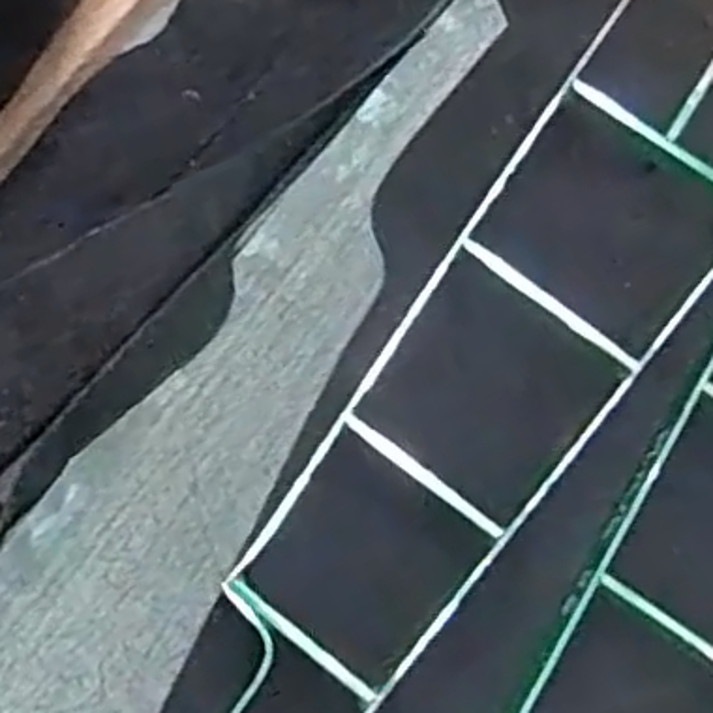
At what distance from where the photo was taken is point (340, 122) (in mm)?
509

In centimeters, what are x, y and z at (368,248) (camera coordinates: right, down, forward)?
(0.5, -4.8, 49.3)

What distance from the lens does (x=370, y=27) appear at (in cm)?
52.4

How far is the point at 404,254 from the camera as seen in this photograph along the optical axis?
49.1 centimetres

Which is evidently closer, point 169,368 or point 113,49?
point 169,368

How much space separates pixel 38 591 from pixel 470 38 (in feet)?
1.028

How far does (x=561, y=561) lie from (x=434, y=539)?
2.15 inches

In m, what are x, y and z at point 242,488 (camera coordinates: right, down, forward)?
(-0.047, 0.055, 0.463)

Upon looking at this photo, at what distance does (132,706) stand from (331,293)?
0.189m

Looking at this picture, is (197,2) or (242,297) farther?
(197,2)

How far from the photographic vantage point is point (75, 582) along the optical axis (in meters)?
0.444

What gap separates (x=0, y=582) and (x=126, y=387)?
9.3 cm

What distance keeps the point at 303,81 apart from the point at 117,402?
0.173 metres

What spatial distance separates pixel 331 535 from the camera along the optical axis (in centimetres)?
45.1

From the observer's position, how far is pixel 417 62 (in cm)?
51.9

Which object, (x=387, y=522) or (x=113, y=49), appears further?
(x=113, y=49)

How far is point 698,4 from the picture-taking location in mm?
512

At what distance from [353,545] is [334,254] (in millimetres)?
128

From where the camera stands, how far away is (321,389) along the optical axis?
47.5 centimetres

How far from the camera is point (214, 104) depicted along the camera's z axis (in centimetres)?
51.9

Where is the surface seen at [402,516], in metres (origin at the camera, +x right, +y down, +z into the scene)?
(0.018, 0.065, 0.450)
